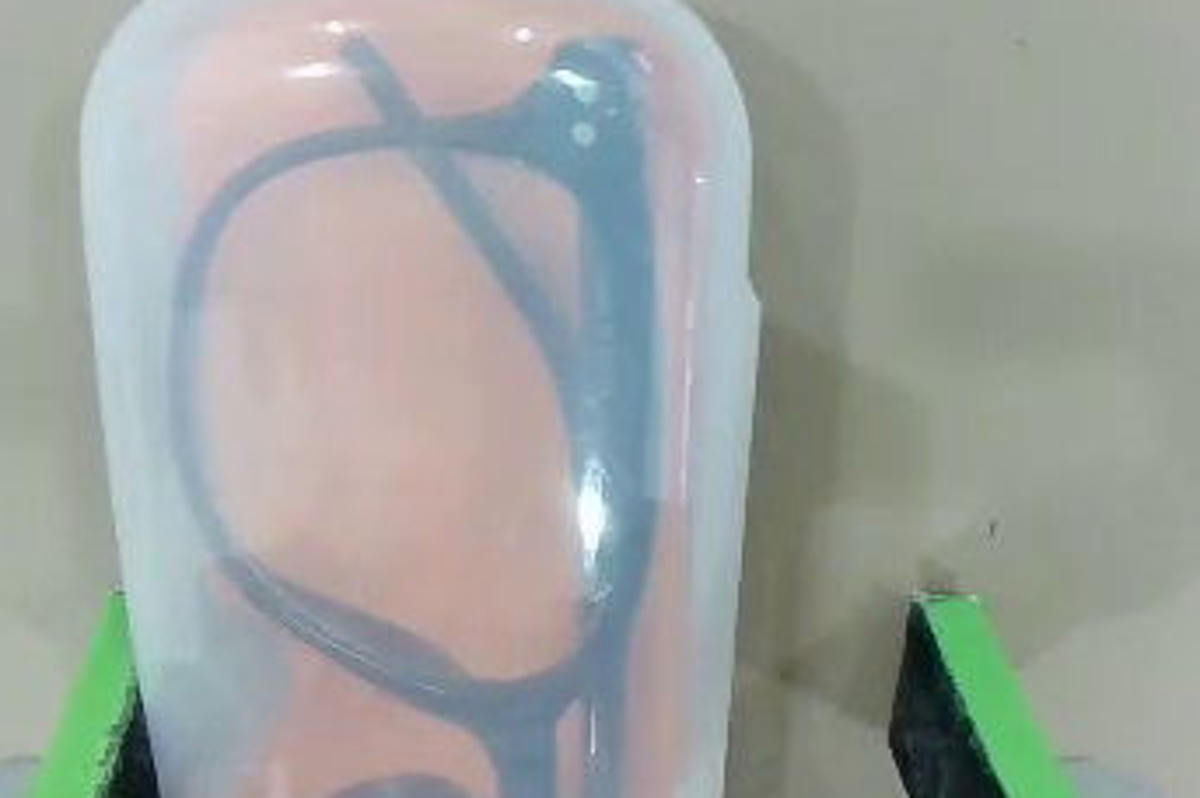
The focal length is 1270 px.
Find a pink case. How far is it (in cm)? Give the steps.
Pixel: (414, 344)
Endpoints: (116, 537), (743, 481)
Span in pixels = sqrt((743 - 116)^2 + (537 - 481)^2) = 629 px
Physical span: about 6.2 cm
Distance from the camera = focal length * physical span / span in pixels = 1270 * 6.2 / 629 = 12.5 cm
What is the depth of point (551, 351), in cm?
11.7
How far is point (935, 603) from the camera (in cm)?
13.4
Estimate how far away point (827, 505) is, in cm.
14.4
